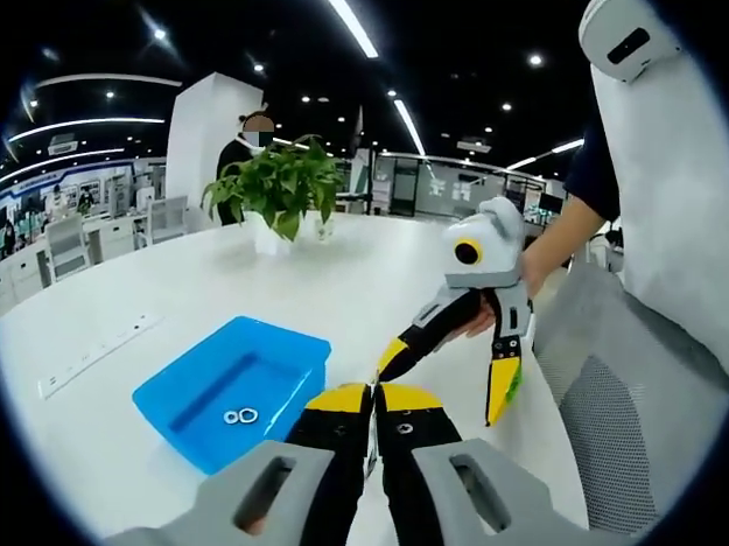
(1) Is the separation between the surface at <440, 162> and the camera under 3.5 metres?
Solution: no
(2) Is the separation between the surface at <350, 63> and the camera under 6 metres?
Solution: yes
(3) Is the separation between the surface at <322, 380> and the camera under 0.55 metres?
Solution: yes
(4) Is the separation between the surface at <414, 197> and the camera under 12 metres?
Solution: yes
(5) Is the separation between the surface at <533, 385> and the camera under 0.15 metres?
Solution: no
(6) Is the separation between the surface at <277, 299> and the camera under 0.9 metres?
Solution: yes
